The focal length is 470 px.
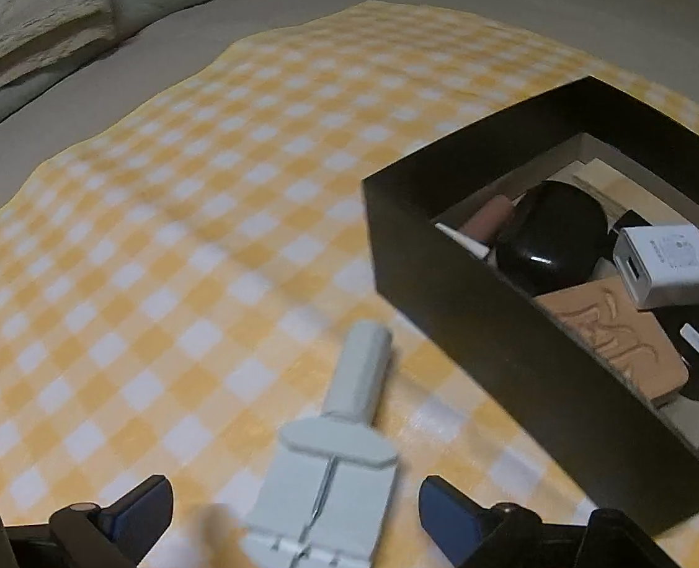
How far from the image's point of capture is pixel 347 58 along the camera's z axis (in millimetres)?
413

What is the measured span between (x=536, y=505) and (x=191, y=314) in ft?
0.615

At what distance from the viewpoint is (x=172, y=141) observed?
0.358 metres

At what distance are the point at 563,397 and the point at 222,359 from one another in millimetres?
150

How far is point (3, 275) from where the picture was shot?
0.276 m

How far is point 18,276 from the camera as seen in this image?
273mm

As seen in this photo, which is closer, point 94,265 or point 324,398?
point 324,398

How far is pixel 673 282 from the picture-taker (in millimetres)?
171

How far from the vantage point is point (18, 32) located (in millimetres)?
467

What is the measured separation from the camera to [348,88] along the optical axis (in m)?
0.375

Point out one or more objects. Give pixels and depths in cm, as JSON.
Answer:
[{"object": "yellow checked cloth", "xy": [111, 269], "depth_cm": 26.3}, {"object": "white charger", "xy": [667, 264], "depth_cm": 17.3}, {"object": "carved wooden block", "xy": [614, 345], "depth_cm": 17.5}, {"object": "black box", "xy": [534, 369], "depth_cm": 15.4}, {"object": "black case", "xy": [552, 239], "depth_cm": 20.8}]

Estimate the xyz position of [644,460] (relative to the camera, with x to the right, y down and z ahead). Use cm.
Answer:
(9.7, 5.1, 12.0)

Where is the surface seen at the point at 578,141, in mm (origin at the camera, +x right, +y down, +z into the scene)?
(156, -102, 278)

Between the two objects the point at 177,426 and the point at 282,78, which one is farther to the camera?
the point at 282,78

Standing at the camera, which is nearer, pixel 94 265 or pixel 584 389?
pixel 584 389

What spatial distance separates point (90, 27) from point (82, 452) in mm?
660

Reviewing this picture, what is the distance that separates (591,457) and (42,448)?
0.800 ft

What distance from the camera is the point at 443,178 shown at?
0.219 metres
